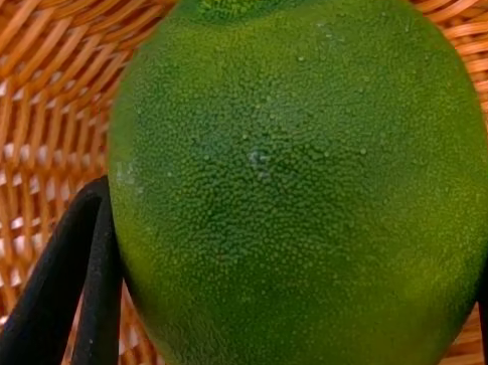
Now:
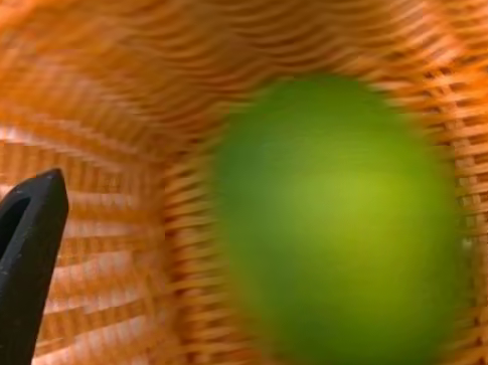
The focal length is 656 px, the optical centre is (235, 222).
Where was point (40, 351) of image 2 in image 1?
hidden
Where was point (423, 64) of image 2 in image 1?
[441, 11]
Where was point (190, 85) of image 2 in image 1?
hidden
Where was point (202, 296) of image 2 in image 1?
hidden
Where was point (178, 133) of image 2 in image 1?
hidden
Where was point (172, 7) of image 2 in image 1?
out of view
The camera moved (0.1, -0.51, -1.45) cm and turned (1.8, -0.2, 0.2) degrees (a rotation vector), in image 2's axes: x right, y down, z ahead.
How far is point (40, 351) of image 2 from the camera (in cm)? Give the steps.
Same point in image 1: hidden, so can't triangulate
Estimated depth ≈ 19.3 cm
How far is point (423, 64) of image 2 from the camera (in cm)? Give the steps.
Same point in image 1: (441, 11)
Lens distortion: small
Corrected for the turn = (441, 11) rotated by (-1.8, 0.2, -0.2) degrees = (441, 33)
Disparity in y = 33 - 64 = -31 px
Pixels from centre = 33 - 222 = -189 px
Depth = (focal length × move down - pixels from centre × move ahead) / disparity = (656 × (-0.51) - (-189) × (-1.45)) / (-31) = (-334.56 - 274.05) / (-31) = -608.61 / (-31) = 19.6 cm
